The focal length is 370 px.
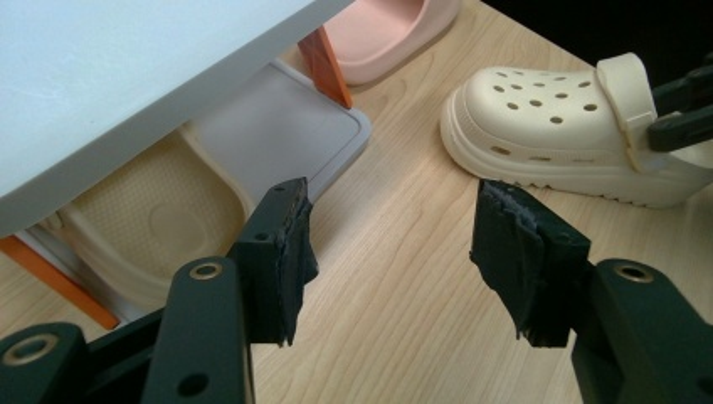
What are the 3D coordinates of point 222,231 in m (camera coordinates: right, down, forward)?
(-0.078, 0.017, 0.214)

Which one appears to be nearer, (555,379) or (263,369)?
(263,369)

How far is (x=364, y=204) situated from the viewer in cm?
29.2

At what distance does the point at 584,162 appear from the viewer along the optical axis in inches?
12.08

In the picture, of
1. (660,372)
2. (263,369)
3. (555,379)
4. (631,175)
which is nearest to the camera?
(660,372)

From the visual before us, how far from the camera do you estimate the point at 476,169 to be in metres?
0.319

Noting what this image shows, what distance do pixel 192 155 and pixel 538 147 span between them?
0.257m

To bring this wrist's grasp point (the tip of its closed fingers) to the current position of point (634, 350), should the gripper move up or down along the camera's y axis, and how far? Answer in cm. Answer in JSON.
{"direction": "down", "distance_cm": 2.0}

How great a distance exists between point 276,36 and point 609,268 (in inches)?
4.46

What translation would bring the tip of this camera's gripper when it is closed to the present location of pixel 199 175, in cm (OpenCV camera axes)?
(-10.6, -1.8, 11.0)

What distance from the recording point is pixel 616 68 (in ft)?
0.928

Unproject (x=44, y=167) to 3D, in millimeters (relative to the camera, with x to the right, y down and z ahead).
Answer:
(-69, -8, 80)

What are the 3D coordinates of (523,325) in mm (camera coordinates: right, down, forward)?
(37, 27, 80)

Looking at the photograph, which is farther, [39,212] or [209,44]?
[209,44]

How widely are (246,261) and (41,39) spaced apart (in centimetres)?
8.7

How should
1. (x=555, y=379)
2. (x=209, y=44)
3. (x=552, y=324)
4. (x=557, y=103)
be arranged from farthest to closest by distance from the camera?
(x=557, y=103) → (x=555, y=379) → (x=209, y=44) → (x=552, y=324)

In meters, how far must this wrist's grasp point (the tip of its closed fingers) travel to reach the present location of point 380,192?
0.190

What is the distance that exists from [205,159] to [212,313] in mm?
168

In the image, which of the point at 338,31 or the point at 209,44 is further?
the point at 338,31

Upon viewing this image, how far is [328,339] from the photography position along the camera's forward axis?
9.27 inches

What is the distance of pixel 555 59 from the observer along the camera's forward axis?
447 millimetres

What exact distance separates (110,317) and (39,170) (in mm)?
157

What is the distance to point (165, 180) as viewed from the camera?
8.85 inches

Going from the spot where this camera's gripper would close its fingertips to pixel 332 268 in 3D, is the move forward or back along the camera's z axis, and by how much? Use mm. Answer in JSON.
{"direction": "forward", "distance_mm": 149}

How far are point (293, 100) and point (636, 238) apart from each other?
1.088ft

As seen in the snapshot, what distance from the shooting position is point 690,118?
0.253m

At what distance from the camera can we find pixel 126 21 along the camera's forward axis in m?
0.108
